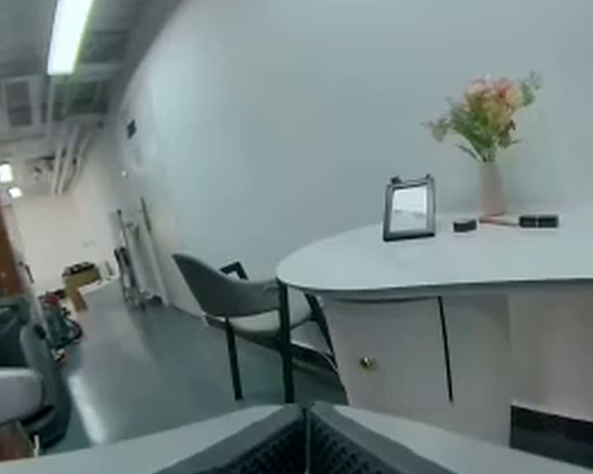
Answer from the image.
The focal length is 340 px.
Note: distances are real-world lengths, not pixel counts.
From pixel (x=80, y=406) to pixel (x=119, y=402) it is 0.29 m.
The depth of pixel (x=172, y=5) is 2.03 m.
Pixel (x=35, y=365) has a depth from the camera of 1.53 m.
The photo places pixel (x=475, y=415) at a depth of 0.61 m.
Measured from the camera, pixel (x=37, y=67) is 2.62 m away.
